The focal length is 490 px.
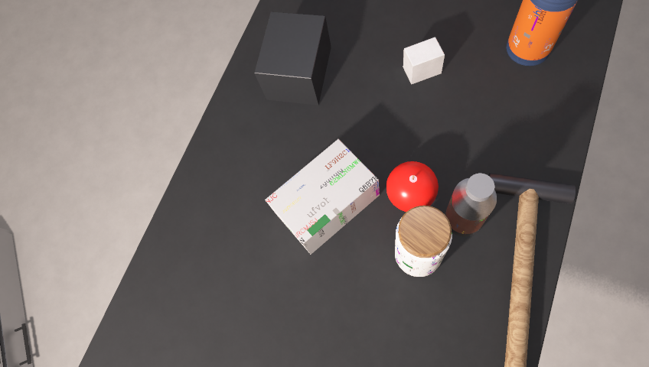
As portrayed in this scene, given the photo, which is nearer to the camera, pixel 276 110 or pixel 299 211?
pixel 299 211

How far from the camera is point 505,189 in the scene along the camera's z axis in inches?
26.14

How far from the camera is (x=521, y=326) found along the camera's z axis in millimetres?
600

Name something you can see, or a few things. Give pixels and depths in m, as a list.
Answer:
- jar (422,240): 0.541 m
- box (294,58): 0.710 m
- bottle (471,204): 0.569 m
- block (423,60): 0.713 m

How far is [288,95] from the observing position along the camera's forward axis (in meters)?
0.758

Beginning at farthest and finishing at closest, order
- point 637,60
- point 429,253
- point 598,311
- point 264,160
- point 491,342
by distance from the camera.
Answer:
point 637,60 → point 598,311 → point 264,160 → point 491,342 → point 429,253

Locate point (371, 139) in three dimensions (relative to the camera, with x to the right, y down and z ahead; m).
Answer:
(0.071, -0.067, 0.738)

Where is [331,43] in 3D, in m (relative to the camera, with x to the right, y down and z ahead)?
(0.011, -0.232, 0.806)

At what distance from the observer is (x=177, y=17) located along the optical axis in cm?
199.8

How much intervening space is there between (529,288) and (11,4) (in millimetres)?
2416

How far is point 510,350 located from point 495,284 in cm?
8.6

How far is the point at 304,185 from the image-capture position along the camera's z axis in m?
0.653

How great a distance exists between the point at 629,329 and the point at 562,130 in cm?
101.0

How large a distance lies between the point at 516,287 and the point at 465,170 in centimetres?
17.9

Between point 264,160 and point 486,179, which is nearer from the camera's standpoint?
point 486,179

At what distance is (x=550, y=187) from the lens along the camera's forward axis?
0.653 metres

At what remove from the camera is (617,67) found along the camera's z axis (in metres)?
1.684

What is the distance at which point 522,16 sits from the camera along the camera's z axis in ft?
2.219
